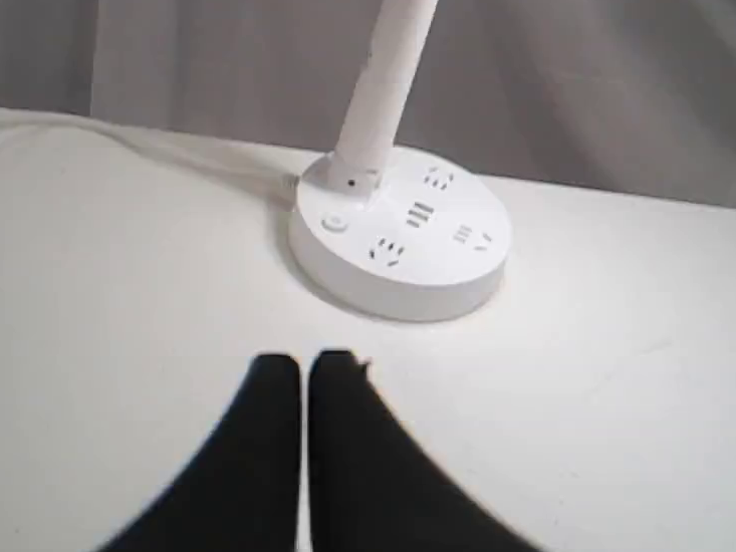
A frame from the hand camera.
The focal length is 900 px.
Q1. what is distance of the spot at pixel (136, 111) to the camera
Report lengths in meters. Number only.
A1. 1.372

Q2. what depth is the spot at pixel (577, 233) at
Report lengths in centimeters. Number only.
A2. 67.0

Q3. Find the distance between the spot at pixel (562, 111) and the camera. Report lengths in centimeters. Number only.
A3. 157.3

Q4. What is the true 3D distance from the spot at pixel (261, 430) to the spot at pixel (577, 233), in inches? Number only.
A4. 23.6

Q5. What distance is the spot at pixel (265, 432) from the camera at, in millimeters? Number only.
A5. 94

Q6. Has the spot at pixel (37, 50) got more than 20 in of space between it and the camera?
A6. yes

